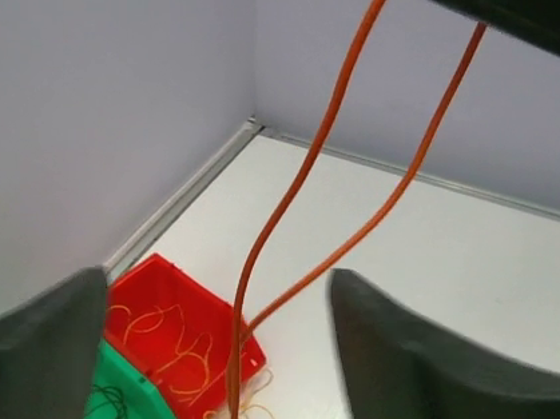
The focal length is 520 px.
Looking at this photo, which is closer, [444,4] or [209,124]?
[444,4]

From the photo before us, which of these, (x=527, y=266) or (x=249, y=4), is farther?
(x=249, y=4)

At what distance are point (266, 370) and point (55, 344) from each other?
52.2 centimetres

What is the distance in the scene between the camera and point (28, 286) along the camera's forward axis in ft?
1.974

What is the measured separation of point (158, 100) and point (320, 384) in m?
0.431

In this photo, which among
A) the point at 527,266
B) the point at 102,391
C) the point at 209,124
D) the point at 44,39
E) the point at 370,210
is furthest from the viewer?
the point at 209,124

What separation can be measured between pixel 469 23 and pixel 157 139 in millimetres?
472

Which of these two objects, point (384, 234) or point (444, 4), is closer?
point (444, 4)

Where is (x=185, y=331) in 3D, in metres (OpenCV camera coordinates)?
(-0.116, 0.148, 0.625)

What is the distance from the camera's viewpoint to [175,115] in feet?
2.549

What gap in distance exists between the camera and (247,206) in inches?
32.11

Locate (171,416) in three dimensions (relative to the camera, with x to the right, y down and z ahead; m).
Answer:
(-0.106, 0.203, 0.497)

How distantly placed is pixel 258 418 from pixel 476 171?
21.98 inches

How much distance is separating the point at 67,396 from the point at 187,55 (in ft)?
2.295

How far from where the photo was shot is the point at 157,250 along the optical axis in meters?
0.739

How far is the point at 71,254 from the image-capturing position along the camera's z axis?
656mm

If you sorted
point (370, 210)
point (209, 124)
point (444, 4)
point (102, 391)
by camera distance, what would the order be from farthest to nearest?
point (209, 124) > point (370, 210) > point (102, 391) > point (444, 4)

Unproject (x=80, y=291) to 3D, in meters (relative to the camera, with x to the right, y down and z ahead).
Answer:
(-0.048, 0.020, 0.121)

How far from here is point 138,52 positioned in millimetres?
650

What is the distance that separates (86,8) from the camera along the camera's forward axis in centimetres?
55.1

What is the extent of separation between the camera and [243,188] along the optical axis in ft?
2.780

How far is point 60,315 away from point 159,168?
2.276ft

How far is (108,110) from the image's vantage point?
636 millimetres
